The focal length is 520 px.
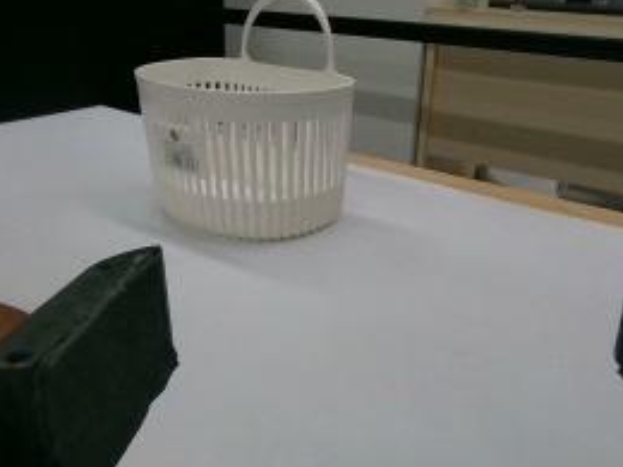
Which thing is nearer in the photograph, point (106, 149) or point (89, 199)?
point (89, 199)

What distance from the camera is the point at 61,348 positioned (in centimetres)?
6.5

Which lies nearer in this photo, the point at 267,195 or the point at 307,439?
the point at 307,439

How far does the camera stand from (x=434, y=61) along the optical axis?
1473 mm

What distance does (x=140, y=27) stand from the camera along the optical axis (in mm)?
1276

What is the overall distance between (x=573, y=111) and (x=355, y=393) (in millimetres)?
1325

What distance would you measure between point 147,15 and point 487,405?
131.6 cm

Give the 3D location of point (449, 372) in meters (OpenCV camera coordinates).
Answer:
(0.064, 0.064, 0.236)

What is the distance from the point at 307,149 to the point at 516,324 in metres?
0.16

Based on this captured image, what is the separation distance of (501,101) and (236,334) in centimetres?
133.9

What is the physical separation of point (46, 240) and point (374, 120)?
1.37 m

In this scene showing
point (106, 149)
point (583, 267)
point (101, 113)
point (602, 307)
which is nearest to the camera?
point (602, 307)

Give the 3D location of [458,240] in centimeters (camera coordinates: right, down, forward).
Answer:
(10.5, 0.5, 36.2)

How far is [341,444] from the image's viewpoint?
0.650 feet

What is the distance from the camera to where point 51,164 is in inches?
19.74

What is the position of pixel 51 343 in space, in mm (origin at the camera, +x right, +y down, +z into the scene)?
(-31, 13, 65)

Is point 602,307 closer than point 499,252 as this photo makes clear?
Yes

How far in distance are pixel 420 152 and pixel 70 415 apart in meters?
1.58

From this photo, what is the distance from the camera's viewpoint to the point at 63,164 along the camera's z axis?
50.2 cm

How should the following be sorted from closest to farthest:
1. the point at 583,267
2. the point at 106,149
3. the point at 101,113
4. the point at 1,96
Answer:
the point at 583,267, the point at 106,149, the point at 101,113, the point at 1,96

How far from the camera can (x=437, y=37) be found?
3.805 feet

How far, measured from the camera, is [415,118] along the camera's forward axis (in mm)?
1537

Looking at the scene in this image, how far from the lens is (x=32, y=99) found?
107.9 cm
